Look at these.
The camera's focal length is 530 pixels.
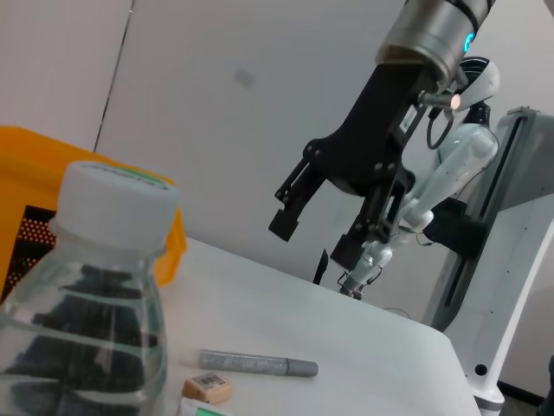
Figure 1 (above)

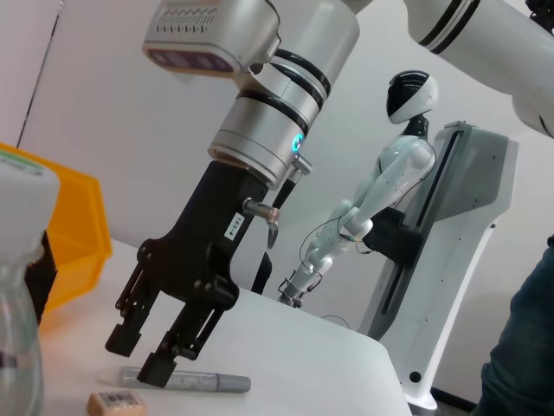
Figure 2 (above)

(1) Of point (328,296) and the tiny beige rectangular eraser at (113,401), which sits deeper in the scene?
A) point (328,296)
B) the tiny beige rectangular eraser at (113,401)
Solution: A
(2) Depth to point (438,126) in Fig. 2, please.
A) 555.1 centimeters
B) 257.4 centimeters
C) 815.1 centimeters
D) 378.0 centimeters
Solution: B
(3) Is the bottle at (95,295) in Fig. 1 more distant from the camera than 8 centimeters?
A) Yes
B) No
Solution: A
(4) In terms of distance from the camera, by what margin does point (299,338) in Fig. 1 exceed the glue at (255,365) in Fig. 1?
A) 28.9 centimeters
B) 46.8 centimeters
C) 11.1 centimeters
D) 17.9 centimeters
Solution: C
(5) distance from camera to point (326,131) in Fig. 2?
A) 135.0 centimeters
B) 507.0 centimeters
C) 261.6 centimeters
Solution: C
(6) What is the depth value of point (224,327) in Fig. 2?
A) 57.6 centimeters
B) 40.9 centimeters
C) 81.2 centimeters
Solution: A
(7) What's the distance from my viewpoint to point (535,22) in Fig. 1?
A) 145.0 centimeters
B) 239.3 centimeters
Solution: B
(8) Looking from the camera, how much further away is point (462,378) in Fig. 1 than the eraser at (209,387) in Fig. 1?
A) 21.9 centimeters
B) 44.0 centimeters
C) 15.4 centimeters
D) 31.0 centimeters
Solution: A
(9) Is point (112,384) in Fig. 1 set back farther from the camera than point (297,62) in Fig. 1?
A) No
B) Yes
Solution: A
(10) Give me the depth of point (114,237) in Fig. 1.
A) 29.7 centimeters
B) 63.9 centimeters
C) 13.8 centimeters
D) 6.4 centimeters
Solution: C
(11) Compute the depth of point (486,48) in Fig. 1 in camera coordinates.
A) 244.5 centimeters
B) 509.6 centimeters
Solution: A
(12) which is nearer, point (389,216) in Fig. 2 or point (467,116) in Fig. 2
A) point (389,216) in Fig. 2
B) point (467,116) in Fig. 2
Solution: A
